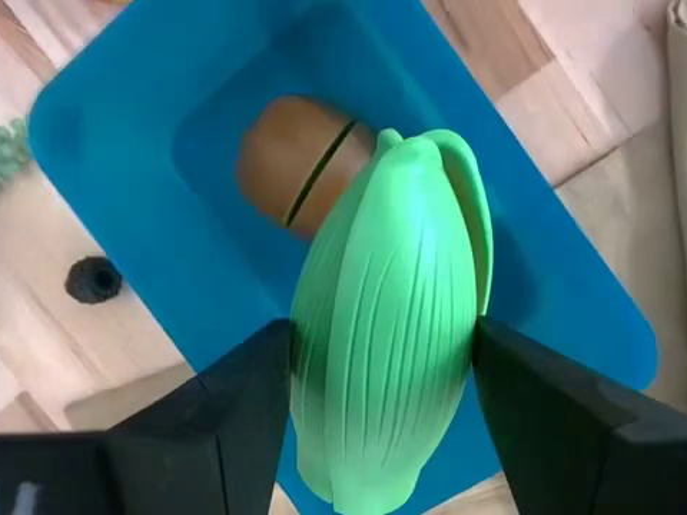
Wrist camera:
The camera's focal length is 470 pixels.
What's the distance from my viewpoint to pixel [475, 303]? ~104 mm
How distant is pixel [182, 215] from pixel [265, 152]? ~67 mm
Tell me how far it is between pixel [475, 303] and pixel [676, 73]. ~143 mm
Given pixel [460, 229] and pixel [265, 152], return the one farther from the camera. Pixel [265, 152]
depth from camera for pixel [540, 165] ~193 mm
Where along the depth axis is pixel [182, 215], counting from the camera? ~204 mm
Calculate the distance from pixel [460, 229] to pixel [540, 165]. ~115 mm
